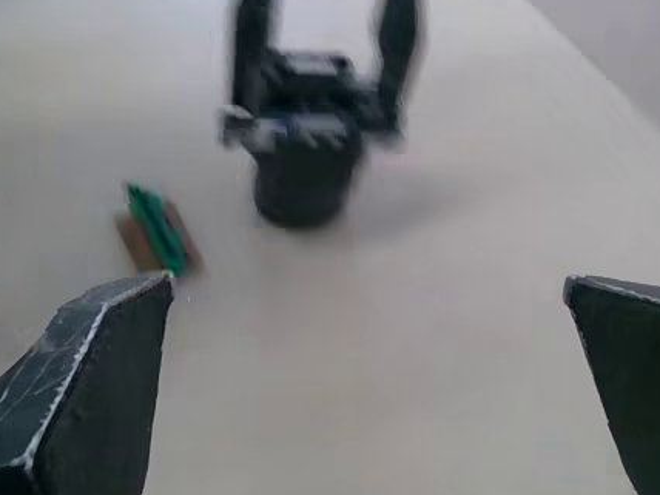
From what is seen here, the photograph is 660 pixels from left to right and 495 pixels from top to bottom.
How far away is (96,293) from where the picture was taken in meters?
0.087

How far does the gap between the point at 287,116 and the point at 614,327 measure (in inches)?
6.71

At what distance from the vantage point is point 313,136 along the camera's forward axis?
0.233 metres

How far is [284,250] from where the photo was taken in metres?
0.258

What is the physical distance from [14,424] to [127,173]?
8.94 inches

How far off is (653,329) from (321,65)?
184mm

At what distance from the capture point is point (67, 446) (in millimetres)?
62

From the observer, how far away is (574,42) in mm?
399

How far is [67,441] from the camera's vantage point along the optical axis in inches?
2.45

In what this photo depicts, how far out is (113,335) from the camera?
7.6 centimetres

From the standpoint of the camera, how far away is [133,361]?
0.265 ft

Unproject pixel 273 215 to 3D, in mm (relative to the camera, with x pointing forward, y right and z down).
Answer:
(263, -24, -14)

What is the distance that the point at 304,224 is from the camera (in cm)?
26.5

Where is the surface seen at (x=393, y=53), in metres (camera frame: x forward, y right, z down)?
(0.238, 0.025, -0.077)

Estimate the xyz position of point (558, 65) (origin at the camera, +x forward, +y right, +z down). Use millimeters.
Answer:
(383, 147, -117)

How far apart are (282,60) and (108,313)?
175 millimetres
